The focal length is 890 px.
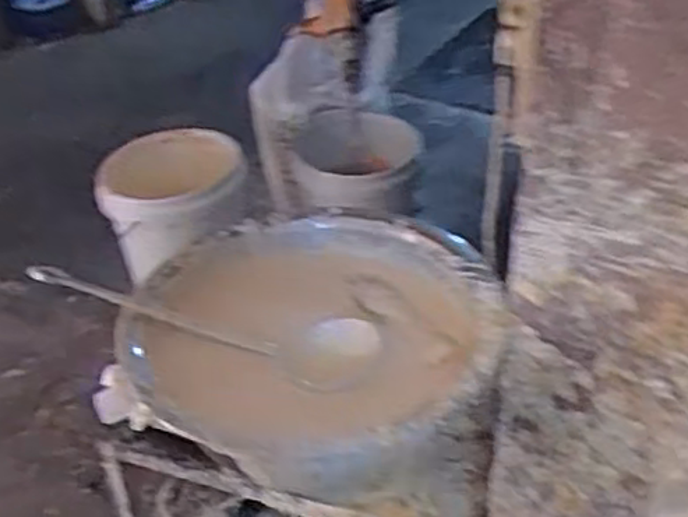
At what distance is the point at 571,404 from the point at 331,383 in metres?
0.272

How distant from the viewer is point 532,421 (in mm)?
1023

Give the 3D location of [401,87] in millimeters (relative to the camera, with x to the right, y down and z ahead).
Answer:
(137, -409, 2121)

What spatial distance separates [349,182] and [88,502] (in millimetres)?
719

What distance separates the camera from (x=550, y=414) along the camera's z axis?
100.4cm

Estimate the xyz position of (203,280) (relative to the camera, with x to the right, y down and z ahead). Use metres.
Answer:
(-0.163, 0.025, 1.037)

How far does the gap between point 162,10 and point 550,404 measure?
131.9 cm

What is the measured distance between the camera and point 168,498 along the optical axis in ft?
3.844

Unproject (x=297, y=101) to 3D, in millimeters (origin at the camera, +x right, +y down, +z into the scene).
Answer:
(-89, -303, 1719)

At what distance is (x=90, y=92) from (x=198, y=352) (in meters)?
1.171

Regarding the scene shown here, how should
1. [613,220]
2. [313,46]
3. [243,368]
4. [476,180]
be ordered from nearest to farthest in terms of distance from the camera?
[613,220], [243,368], [313,46], [476,180]

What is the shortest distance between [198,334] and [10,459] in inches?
26.37

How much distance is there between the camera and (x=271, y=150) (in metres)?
1.754

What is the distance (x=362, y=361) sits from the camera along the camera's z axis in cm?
96.7

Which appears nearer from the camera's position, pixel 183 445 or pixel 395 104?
pixel 183 445

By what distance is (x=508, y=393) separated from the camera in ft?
3.301

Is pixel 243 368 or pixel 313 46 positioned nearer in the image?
pixel 243 368

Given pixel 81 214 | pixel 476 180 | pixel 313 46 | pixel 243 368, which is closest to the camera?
pixel 243 368

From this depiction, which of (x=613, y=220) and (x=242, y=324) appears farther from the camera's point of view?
(x=242, y=324)

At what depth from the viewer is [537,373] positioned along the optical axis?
981 mm

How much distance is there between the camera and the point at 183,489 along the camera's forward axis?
1194 millimetres

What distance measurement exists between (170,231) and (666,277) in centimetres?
89.5

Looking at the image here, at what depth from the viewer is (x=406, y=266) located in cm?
107.3
